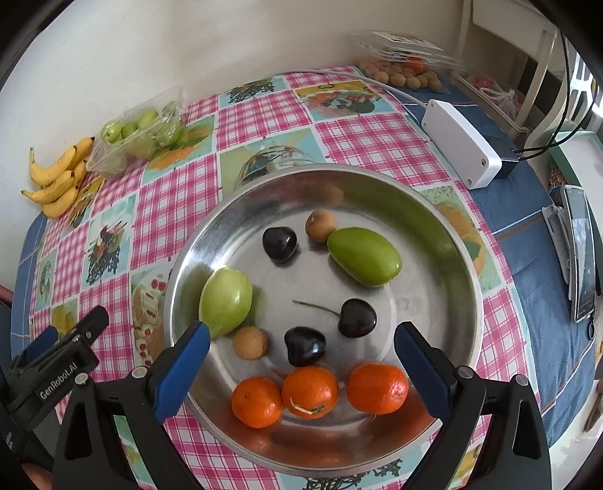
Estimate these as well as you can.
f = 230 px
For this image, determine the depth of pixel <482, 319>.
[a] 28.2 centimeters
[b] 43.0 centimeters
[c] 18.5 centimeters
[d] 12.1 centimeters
d

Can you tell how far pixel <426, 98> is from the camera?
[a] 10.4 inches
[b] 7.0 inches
a

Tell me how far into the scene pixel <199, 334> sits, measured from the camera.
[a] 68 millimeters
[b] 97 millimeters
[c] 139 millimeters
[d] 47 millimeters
b

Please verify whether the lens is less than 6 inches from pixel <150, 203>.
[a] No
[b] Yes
a

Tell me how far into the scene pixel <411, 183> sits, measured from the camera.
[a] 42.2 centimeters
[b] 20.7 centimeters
b

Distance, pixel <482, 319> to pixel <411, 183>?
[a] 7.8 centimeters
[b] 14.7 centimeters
b

